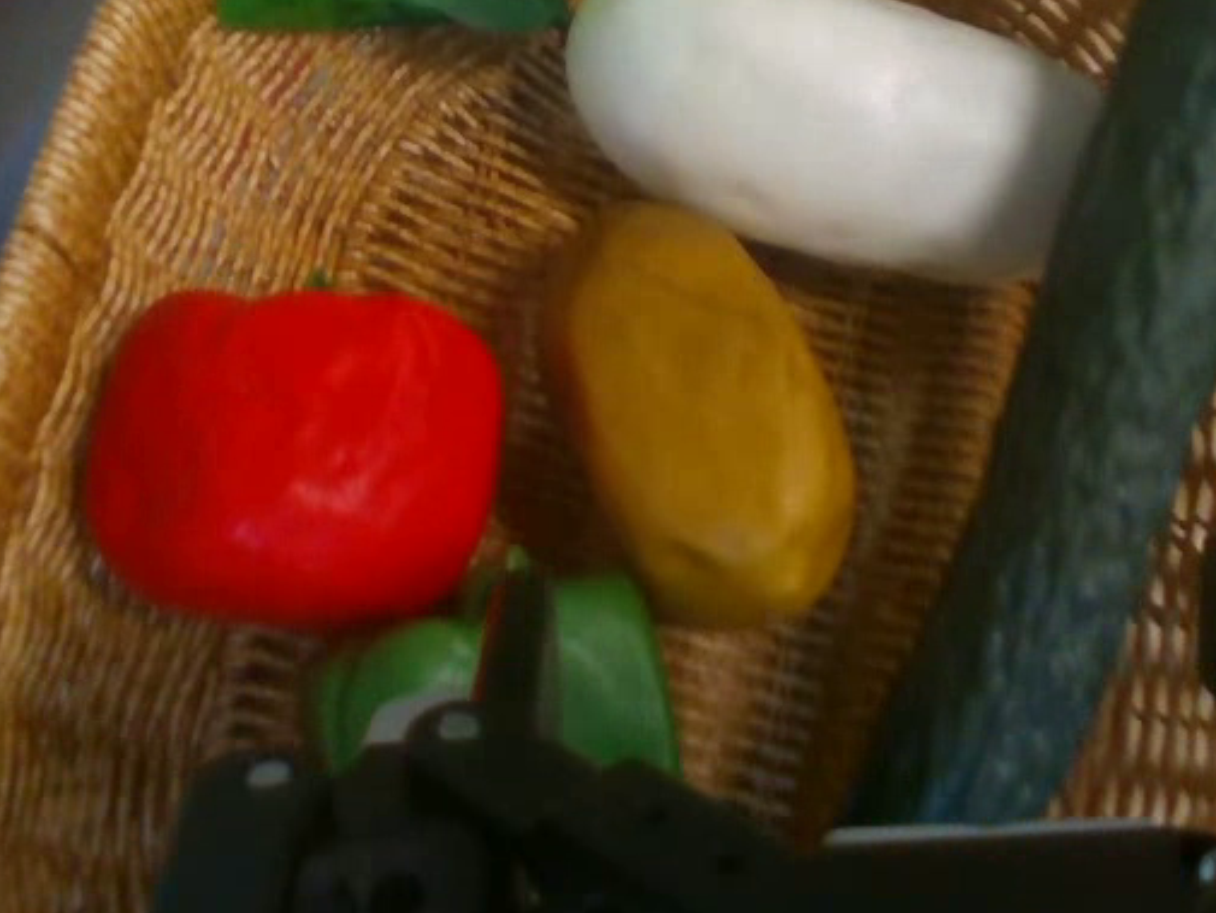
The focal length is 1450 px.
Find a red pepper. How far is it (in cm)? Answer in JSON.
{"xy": [294, 454], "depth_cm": 25.9}
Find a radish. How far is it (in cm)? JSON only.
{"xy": [824, 109], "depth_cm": 30.3}
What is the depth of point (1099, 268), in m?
0.27
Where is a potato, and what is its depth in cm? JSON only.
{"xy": [704, 408], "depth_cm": 27.6}
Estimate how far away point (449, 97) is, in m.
0.35
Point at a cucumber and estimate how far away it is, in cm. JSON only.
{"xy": [1144, 331], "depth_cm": 26.7}
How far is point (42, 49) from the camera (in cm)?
52.8
